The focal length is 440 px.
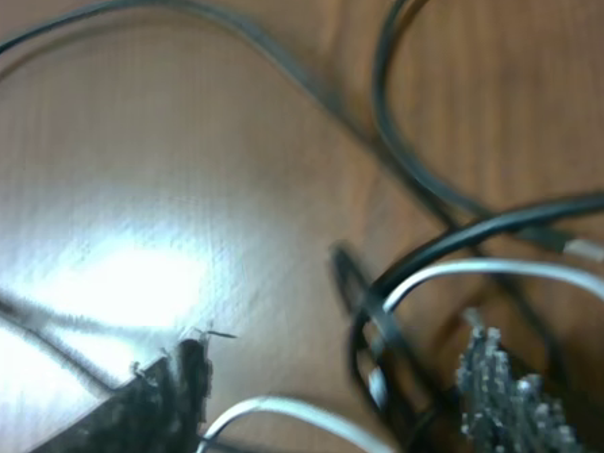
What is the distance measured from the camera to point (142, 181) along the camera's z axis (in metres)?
0.19

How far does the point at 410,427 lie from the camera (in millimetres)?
159

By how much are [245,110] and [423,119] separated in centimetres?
7.5

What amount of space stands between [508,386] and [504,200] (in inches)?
4.33

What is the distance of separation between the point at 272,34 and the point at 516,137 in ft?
0.37

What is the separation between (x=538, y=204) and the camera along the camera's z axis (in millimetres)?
161

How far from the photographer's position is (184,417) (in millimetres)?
82

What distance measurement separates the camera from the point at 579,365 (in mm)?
151

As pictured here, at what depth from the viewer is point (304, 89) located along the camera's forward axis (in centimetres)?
18.6

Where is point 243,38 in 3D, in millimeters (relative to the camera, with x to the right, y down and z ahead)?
(-25, -83, 194)

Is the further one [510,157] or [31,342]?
[31,342]

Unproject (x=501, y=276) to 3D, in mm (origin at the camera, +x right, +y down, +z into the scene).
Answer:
(75, 19, 160)

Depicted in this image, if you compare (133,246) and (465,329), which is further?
(133,246)

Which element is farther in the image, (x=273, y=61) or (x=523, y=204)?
(x=273, y=61)

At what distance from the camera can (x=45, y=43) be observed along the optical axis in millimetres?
214

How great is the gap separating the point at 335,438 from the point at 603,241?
12.3cm

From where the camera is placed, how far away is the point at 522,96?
168mm

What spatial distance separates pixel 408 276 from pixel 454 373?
0.04m

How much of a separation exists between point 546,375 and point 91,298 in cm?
18.3

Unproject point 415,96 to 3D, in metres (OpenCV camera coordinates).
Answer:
(0.047, -0.053, 0.176)

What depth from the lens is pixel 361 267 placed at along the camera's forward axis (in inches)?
6.73
